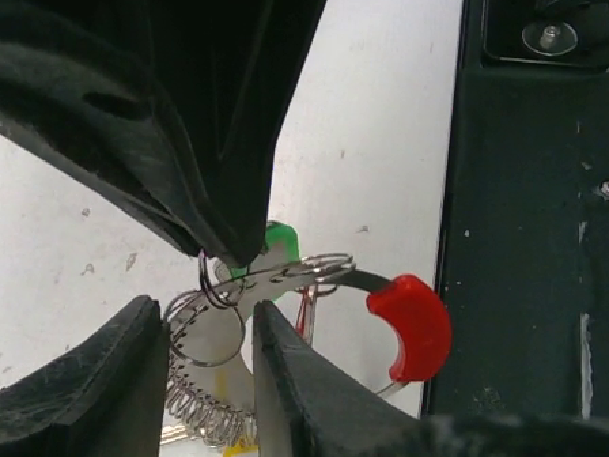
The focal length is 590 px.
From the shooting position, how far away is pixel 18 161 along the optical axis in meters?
0.345

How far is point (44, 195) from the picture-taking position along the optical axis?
332 mm

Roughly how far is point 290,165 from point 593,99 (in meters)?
0.173

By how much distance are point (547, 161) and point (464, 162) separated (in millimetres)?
42

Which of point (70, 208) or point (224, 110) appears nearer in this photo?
point (224, 110)

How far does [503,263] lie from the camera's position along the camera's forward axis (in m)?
0.304

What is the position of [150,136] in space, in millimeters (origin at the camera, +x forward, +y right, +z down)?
(77, -21, -12)

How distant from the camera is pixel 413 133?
34.6 centimetres

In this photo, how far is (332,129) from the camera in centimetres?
34.9

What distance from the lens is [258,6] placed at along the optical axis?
95mm

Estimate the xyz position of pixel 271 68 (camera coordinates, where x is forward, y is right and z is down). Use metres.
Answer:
(0.115, -0.007, -0.031)

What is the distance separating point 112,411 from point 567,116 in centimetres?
33.0

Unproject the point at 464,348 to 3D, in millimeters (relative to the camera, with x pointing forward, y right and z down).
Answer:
(283, 73, 56)

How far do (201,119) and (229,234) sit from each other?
0.028 m

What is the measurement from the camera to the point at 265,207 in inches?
5.28

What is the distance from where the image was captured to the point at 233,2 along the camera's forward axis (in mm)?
93

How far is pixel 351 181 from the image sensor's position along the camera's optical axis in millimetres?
331

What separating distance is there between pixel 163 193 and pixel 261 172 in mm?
33

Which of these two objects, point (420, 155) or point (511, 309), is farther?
point (420, 155)

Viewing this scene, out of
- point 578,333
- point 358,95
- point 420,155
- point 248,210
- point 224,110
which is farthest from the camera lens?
point 358,95

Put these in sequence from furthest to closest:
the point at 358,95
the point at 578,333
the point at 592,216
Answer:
the point at 358,95, the point at 592,216, the point at 578,333

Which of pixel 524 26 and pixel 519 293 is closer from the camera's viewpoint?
pixel 519 293

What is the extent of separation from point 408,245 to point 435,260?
0.015 metres
